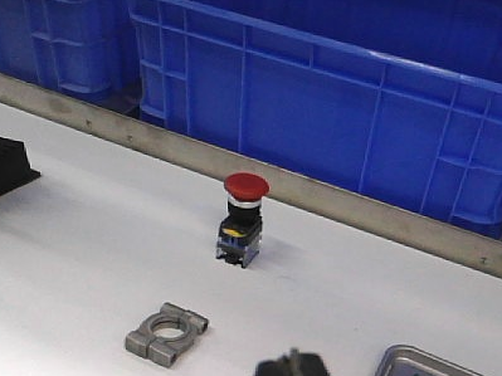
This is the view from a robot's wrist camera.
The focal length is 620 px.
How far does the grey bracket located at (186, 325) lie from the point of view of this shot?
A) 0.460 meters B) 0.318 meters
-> A) 0.460 meters
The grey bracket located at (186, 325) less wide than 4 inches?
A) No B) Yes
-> B) Yes
